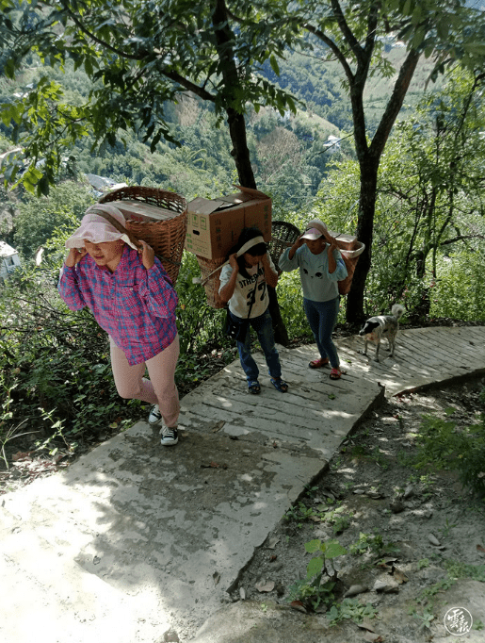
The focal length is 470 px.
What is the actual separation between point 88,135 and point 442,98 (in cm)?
634

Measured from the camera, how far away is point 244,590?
8.88 feet

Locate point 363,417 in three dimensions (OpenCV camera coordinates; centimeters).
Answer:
(118, 93, 456)

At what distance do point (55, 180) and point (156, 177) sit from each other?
11496 millimetres

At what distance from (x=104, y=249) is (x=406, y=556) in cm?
261

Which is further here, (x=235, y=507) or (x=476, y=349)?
(x=476, y=349)

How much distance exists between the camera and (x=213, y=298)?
4.54m

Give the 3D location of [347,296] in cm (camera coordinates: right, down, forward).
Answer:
(172, -41, 764)

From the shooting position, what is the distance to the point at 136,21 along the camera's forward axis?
14.6 feet

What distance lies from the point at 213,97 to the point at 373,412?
12.0ft

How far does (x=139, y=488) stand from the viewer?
3.51 meters

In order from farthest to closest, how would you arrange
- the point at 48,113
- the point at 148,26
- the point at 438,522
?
the point at 48,113 > the point at 148,26 > the point at 438,522

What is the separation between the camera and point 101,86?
22.8 feet

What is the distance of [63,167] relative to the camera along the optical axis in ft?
17.4

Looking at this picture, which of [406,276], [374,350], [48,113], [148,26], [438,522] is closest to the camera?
[438,522]

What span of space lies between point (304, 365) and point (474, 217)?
651cm

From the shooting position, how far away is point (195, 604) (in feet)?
8.57

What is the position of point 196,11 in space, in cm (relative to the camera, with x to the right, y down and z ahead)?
(-41, -276, 416)

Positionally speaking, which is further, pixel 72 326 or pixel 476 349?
pixel 476 349

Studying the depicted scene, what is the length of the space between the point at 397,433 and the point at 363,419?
13.7 inches

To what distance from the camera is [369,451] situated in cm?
400

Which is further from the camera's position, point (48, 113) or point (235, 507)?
point (48, 113)

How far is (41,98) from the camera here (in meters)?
4.81
